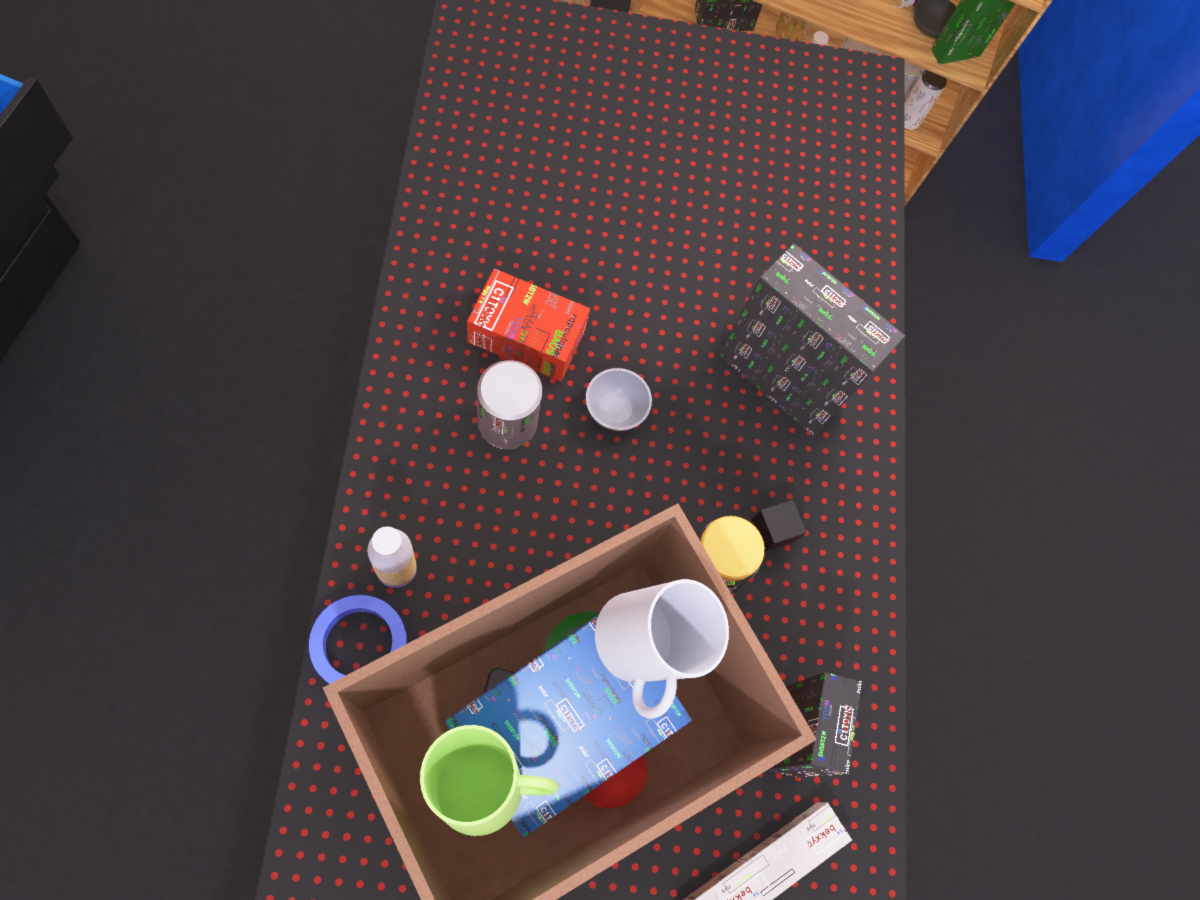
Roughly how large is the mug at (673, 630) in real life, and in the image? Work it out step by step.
Physical size: about 12.5 cm
Edge pixels: (613, 673), (718, 599)
Apparent size = sqrt((718 - 613)^2 + (673 - 599)^2) = 128 px
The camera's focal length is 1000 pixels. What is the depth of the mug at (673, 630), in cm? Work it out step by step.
Depth = focal length * physical size / apparent size = 1000 * 12.5 / 128 = 97.7 cm
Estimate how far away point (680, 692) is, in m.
1.16
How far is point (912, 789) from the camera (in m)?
1.88
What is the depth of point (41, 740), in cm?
173.9
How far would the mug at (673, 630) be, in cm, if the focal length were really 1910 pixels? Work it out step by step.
Depth = focal length * physical size / apparent size = 1910 * 12.5 / 128 = 186.5 cm
